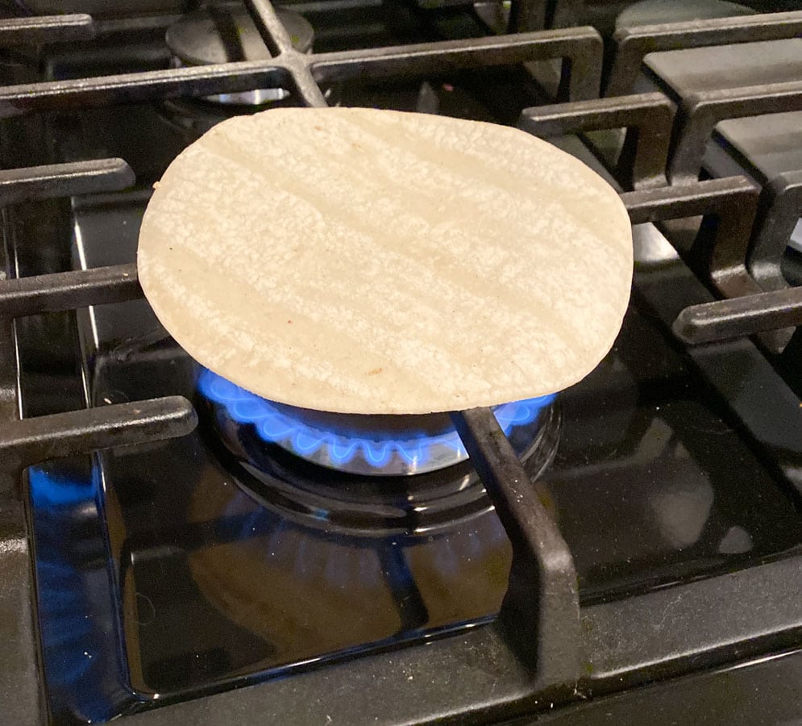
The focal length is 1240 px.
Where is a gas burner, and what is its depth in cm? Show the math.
Pixel: (365, 460)
Opposite edges: (210, 444), (539, 473)
Span in the image = √((539 − 210)² + (473 − 444)²) = 330 px
Physical span ≈ 10.5 cm
Depth = focal length × physical span ÷ span in the image = 1240 × 10.5 ÷ 330 = 39.5 cm
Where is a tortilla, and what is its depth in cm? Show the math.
Pixel: (384, 261)
Opposite edges: (142, 241), (629, 277)
Span in the image = √((629 − 142)² + (277 − 241)²) = 488 px
Physical span ≈ 15.5 cm
Depth = focal length × physical span ÷ span in the image = 1240 × 15.5 ÷ 488 = 39.4 cm
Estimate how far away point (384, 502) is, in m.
0.392
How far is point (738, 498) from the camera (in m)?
0.399
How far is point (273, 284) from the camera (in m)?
0.385
